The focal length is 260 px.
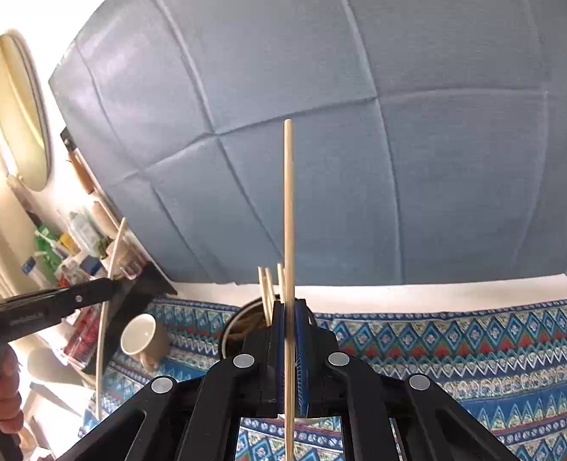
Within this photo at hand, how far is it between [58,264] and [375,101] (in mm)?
1089

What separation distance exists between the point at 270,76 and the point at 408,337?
1.305 feet

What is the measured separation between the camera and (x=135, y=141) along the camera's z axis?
14.72 inches

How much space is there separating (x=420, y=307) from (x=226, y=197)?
0.35 m

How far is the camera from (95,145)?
1.348 feet

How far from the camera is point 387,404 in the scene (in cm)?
5.6

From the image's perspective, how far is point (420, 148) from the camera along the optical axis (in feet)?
0.83

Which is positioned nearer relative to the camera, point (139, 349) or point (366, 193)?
point (366, 193)

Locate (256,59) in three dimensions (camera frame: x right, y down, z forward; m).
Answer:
(-0.030, -0.189, 0.246)

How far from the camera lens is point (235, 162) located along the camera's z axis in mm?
347

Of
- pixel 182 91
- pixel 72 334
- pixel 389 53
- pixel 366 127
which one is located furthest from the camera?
pixel 72 334

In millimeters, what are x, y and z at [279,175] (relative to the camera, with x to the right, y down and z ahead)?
(-5, -72, 339)

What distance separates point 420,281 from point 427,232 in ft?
0.36

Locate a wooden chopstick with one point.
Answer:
[289, 215]

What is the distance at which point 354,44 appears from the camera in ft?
0.68

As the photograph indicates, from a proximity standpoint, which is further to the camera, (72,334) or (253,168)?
(72,334)

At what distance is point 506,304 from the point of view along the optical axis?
11.96 inches

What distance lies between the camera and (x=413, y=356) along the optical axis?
1.041 feet
